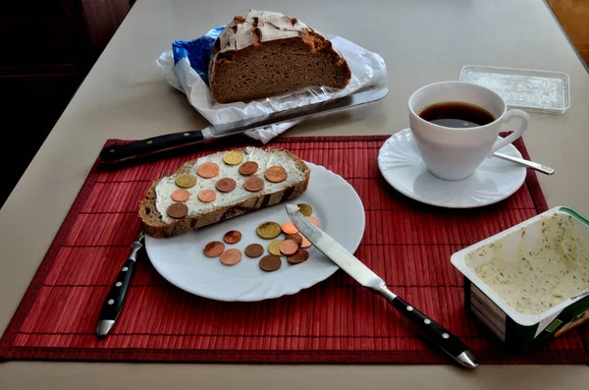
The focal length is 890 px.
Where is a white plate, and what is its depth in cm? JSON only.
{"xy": [247, 272], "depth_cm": 79.6}
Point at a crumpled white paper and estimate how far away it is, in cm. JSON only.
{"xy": [304, 96], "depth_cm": 105.7}
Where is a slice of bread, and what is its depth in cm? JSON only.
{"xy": [222, 200], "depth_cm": 85.5}
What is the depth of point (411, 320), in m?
0.743
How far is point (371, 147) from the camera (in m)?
0.964
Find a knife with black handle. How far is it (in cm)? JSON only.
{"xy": [232, 128], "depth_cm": 98.3}
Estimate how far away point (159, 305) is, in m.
0.783
